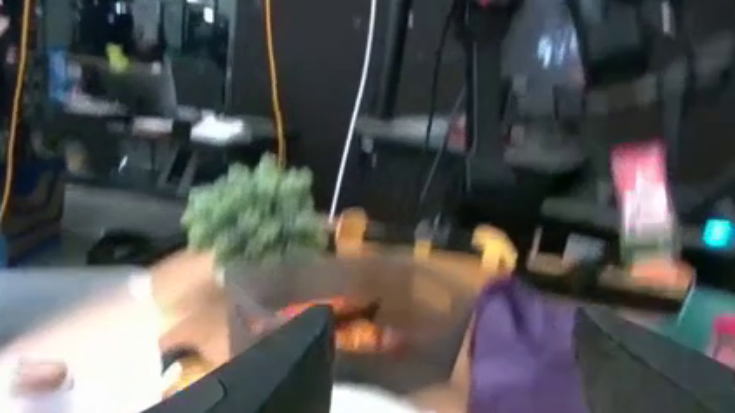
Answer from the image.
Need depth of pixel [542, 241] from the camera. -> Approximately 1124 mm.
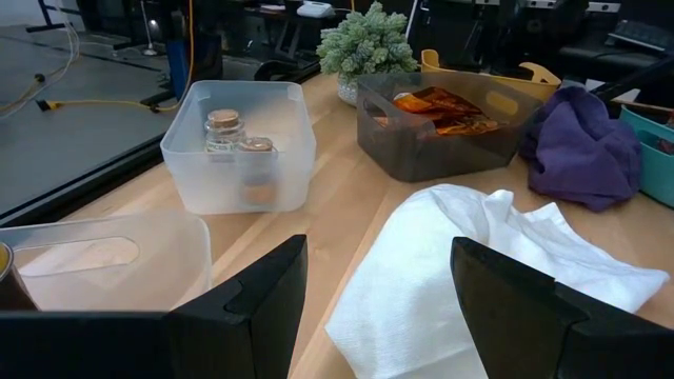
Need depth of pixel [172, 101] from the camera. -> Approximately 2942 mm.
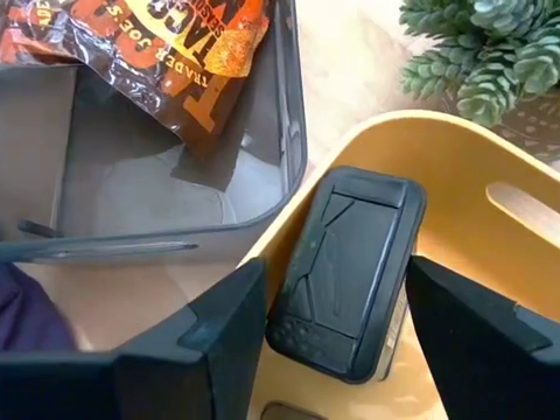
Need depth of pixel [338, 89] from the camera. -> Approximately 223 mm.
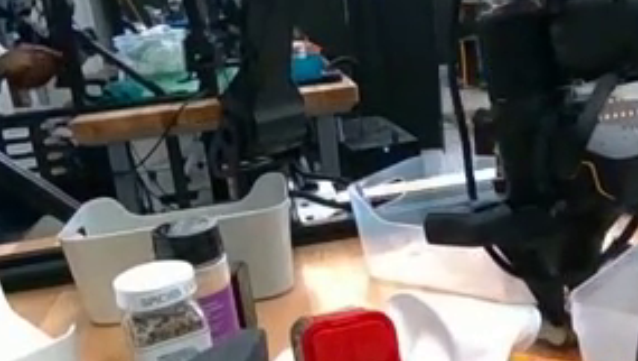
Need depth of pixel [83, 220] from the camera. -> Approximately 723 mm.
